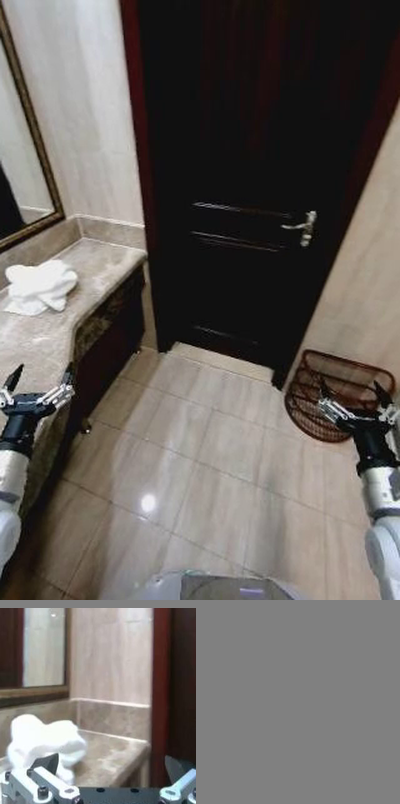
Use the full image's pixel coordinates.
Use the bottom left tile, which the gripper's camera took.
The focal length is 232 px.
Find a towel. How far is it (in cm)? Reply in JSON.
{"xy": [44, 740], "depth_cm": 60.1}
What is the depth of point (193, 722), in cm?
103.3
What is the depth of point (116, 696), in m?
1.077
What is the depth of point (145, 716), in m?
1.009
